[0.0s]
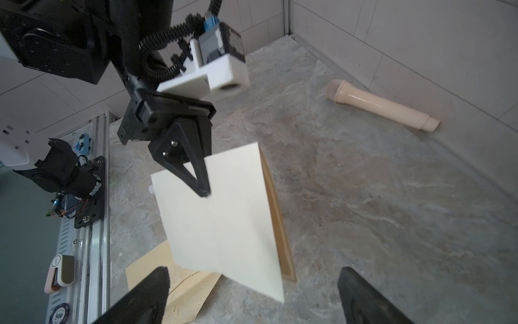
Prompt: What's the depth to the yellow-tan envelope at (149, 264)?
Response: 377 mm.

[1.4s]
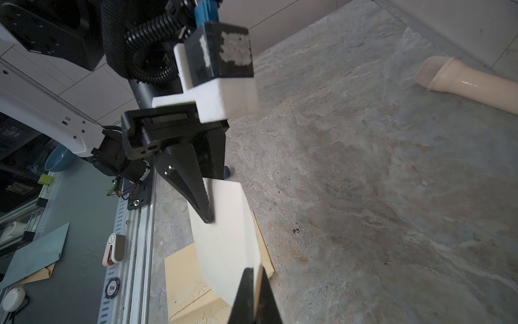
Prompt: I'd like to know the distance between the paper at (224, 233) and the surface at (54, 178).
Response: 939 mm.

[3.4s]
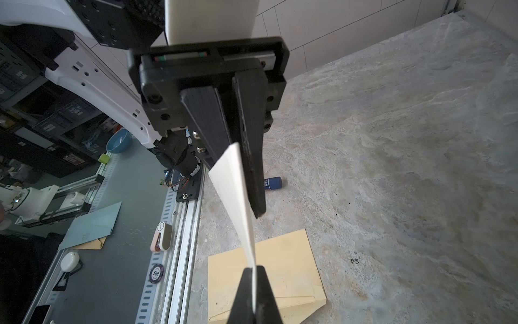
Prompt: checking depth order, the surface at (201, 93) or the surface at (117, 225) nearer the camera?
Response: The surface at (201, 93).

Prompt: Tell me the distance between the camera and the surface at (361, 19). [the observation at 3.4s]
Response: 527 mm.

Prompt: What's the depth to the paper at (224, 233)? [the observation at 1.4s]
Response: 175 mm.

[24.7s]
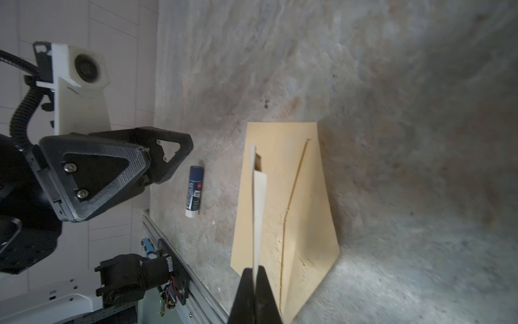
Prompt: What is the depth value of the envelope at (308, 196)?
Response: 200 mm.

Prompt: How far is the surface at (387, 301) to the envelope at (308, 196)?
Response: 102 mm.

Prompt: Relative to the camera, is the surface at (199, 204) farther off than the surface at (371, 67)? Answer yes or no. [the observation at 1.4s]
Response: No.

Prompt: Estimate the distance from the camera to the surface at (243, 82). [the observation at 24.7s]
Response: 280 mm.

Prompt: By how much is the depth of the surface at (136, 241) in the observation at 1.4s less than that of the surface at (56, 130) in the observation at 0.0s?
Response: 207 mm.

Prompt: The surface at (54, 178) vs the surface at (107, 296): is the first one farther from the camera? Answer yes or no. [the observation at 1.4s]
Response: Yes.

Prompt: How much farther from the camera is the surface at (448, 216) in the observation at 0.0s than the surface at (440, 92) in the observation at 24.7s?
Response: 183 mm.

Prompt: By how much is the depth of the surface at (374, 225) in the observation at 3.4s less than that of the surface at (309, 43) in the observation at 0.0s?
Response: 318 mm.

